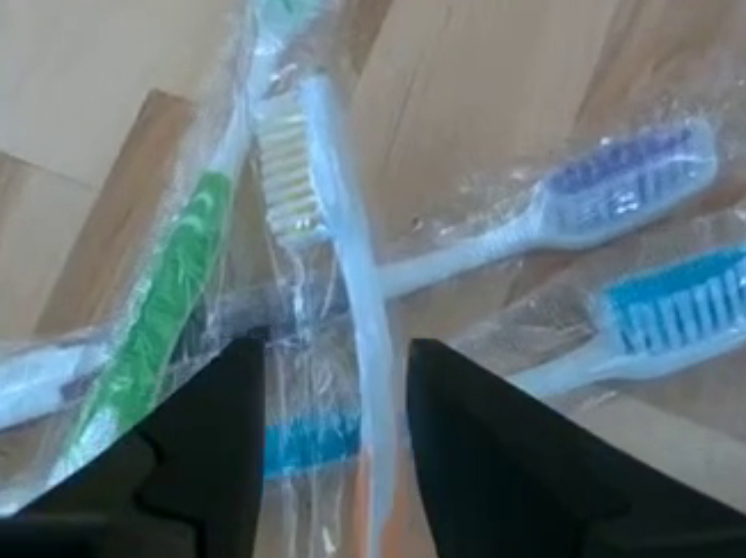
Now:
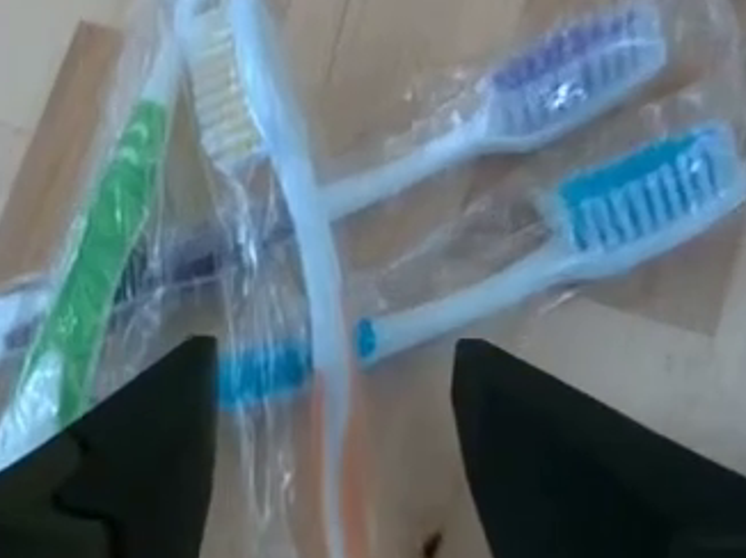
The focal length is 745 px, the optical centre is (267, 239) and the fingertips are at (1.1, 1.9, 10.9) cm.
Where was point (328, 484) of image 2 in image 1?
out of view
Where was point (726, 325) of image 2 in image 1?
out of view
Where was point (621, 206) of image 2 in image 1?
[668, 314]
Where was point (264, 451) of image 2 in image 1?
[307, 523]
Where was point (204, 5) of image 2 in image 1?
[277, 89]
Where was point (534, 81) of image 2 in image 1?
[589, 188]
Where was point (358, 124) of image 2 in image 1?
[415, 209]
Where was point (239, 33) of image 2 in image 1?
[309, 122]
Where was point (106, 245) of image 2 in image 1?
[166, 310]
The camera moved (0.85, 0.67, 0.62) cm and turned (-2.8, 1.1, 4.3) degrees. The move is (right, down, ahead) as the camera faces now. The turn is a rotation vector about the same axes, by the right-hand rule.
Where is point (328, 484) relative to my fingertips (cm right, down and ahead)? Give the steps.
Match in image 1: out of view, so can't triangulate
Depth ≈ 13.0 cm
Right of the camera = (x - centre x) * depth / focal length = (328 - 267) * 13.0 / 745 = 1.1 cm
Down from the camera = (y - centre y) * depth / focal length = (484 - 239) * 13.0 / 745 = 4.3 cm
From the fingertips = (right, down, depth) - fingertips = (1.1, 4.3, 13.0) - (1.1, 1.9, 10.9) = (0.0, 2.4, 2.1) cm
Between the fingers? no
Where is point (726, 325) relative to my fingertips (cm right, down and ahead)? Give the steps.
Match in image 1: out of view, so can't triangulate
Depth ≈ 12.2 cm
Right of the camera = (x - centre x) * depth / focal length = (726 - 267) * 12.2 / 745 = 7.5 cm
Down from the camera = (y - centre y) * depth / focal length = (325 - 239) * 12.2 / 745 = 1.4 cm
From the fingertips = (right, down, depth) - fingertips = (7.5, 1.4, 12.2) - (1.1, 1.9, 10.9) = (6.4, -0.5, 1.3) cm
Between the fingers? no
